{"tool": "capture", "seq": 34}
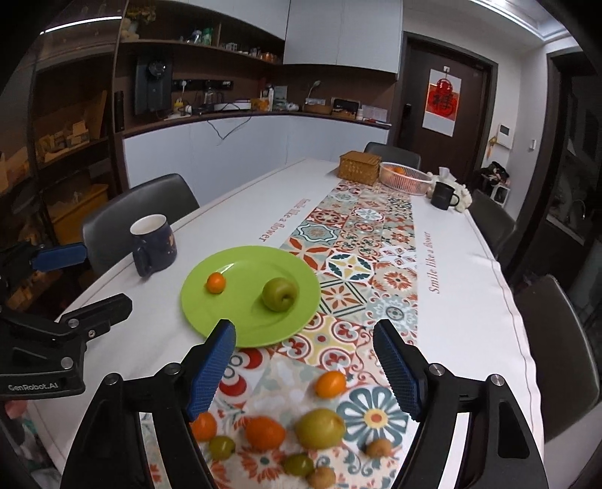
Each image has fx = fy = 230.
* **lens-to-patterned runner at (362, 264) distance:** 0.458 meters.
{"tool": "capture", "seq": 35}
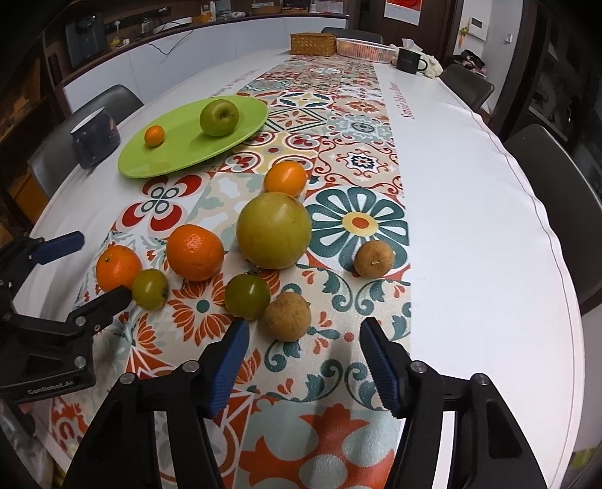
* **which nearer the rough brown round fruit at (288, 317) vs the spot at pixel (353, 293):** The rough brown round fruit at (288, 317).
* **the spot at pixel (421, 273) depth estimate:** 0.162 meters.
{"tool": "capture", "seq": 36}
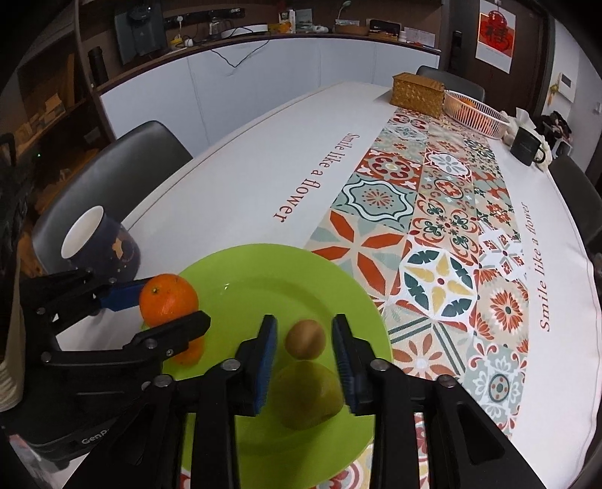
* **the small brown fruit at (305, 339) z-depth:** 0.153 meters.
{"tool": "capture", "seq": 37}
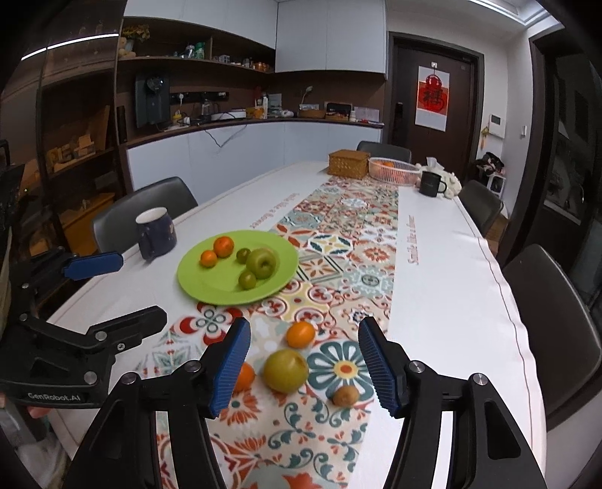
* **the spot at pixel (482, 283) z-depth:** 0.384 meters.
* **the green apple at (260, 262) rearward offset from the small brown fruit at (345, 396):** 0.156 meters.
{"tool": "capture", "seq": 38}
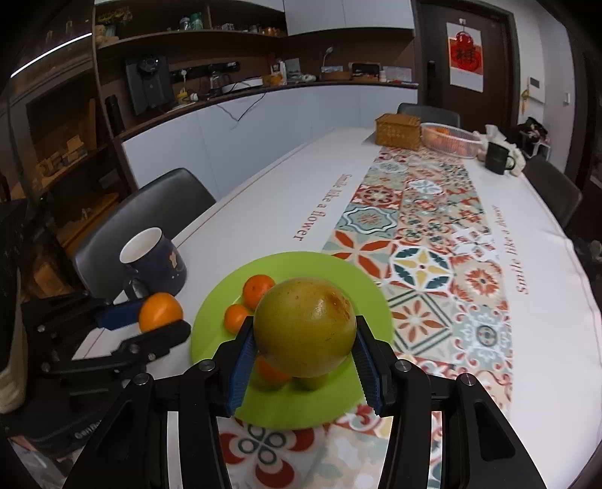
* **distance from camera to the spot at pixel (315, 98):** 1.582 meters.
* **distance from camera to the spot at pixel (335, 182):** 0.513 meters.
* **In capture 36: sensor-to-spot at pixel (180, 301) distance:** 0.126 meters.
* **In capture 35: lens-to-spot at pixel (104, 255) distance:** 0.126 meters.
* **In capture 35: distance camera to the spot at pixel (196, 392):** 0.064 meters.
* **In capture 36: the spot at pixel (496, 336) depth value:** 0.168 meters.
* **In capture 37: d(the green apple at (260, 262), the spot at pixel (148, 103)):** 1.443 meters.
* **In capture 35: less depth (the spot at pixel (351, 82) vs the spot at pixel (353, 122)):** The spot at pixel (353, 122).
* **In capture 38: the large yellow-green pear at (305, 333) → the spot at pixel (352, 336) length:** 0.022 meters.
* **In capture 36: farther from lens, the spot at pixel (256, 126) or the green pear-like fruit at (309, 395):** The spot at pixel (256, 126).
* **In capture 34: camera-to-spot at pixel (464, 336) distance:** 0.316 meters.
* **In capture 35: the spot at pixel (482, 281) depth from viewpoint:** 0.159 meters.
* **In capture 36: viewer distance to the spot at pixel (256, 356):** 0.087 meters.
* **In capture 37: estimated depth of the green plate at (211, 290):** 0.346 meters.
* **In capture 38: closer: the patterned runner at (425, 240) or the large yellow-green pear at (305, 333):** The large yellow-green pear.
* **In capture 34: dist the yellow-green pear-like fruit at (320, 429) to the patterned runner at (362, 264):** 0.337 meters.
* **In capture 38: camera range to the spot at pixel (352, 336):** 0.094 meters.
